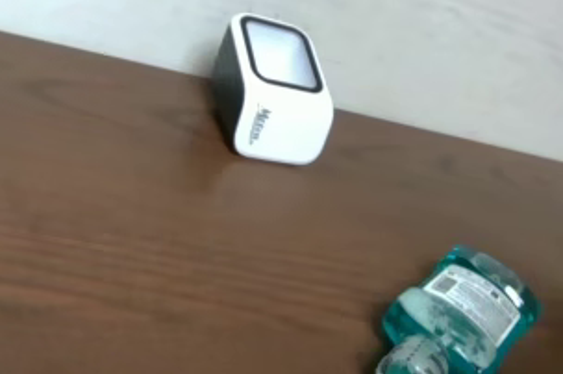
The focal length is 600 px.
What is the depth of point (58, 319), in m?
0.307
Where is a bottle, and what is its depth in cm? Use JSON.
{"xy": [458, 319], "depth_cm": 36.4}
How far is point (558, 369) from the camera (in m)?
0.436
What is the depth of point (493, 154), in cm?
74.9
